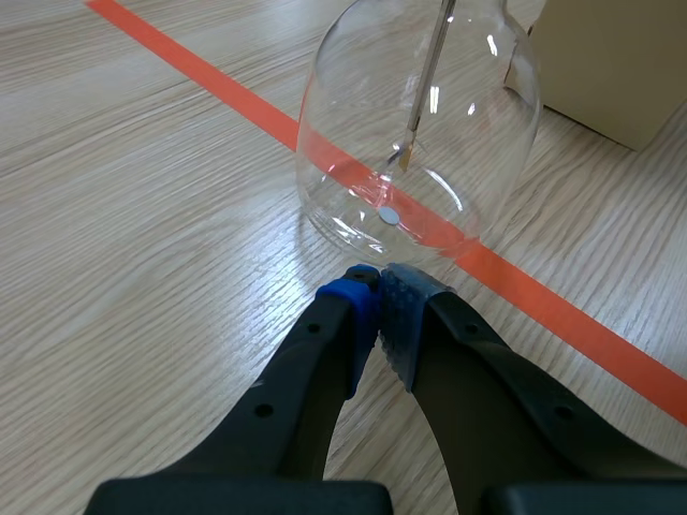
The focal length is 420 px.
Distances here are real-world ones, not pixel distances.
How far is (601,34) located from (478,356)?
9.96 inches

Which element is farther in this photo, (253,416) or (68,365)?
(68,365)

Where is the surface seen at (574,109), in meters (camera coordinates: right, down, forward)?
(0.149, -0.103, 0.274)

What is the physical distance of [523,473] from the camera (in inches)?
2.71

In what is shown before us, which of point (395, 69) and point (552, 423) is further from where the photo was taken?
point (395, 69)

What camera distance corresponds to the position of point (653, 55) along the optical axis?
0.233 metres

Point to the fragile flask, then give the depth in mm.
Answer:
(419,119), 142 mm

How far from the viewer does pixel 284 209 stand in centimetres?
20.6

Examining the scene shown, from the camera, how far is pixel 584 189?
23.8cm

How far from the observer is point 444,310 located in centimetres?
9.8

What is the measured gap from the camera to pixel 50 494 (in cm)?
12.7

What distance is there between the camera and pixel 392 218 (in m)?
0.169

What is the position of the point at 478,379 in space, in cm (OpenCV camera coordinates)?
(2.5, 2.2, 8.1)

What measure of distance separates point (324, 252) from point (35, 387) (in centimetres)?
11.9

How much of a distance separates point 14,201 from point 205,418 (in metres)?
0.144

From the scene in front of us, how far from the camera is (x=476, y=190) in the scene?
164 millimetres

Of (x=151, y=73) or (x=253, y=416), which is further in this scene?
(x=151, y=73)

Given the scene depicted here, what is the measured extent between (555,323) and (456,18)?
127mm
